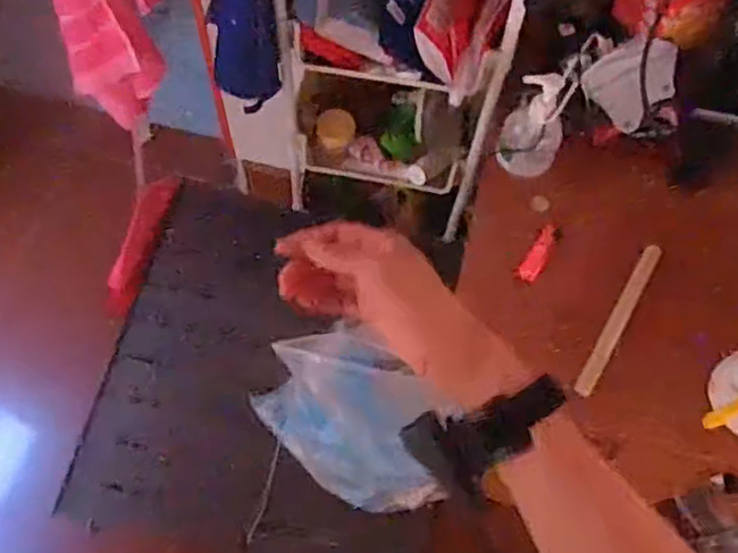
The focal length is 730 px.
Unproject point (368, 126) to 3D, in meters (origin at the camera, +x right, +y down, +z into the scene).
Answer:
(-0.004, -0.239, 1.158)

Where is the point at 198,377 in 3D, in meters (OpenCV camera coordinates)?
(-0.259, 0.151, 1.082)

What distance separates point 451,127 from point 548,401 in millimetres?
724

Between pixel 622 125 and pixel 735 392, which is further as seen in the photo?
pixel 622 125

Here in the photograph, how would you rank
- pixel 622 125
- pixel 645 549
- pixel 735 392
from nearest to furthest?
1. pixel 645 549
2. pixel 735 392
3. pixel 622 125

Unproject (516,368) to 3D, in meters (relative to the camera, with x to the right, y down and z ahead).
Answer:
(0.093, 0.059, 0.478)

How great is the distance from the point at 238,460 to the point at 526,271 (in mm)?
528

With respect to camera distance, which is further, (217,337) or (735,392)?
(217,337)

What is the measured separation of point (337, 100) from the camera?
3.812ft

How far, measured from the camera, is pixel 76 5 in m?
0.894

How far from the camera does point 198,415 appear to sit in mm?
1071

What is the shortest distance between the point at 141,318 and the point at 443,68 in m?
0.553

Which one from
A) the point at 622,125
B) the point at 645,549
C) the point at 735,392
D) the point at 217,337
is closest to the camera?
the point at 645,549

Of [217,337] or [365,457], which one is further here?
[217,337]

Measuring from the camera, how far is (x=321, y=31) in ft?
2.945

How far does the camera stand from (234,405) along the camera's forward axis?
109.7cm

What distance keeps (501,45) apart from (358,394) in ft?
1.438

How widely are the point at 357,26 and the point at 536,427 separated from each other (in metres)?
0.608

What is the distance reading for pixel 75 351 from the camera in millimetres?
2226

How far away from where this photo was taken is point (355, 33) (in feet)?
2.958

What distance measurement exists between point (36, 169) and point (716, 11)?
186.9 cm

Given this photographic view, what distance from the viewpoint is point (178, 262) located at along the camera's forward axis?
1.111m

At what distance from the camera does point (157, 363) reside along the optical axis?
3.438ft
